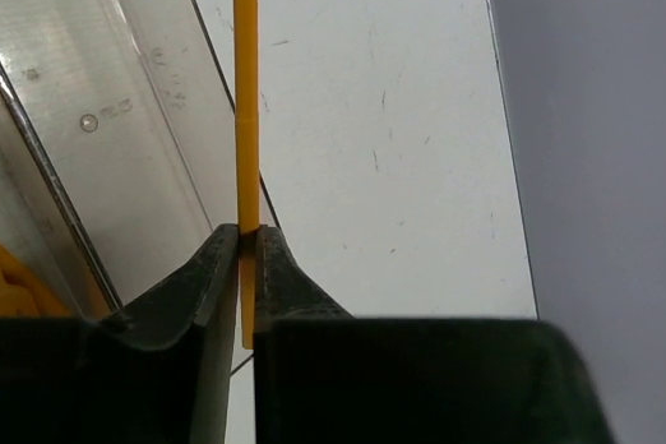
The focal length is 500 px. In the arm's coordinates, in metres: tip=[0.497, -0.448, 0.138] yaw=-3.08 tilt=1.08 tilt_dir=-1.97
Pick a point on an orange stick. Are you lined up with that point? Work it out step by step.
Orange stick: at (245, 49)
Where the gripper would land if lowered vertically: (102, 221)
Offset right in the image: about -0.023 m (as if seen from straight overhead; perspective puts the point's pixel right of the landing spot)
Offset up in the image: about 0.046 m
Image right, in the arm's axes = (cos(yaw), sin(yaw)) = (cos(-3.08), sin(-3.08)) = (-0.998, -0.062)
Image up, in the arm's axes = (-sin(yaw), cos(yaw)) = (0.062, -0.998)
Move = offset right * image right + offset up * image up = -0.023 * (-0.998, -0.062) + 0.046 * (0.062, -0.998) = (0.026, -0.044) m
Target = tip + move = (0.497, -0.448) + (0.026, -0.044) = (0.523, -0.492) m
Distance to move = sqrt(0.026^2 + (-0.044)^2) = 0.051 m
Lined up (within 0.02 m)? 0.051 >= 0.02, so no
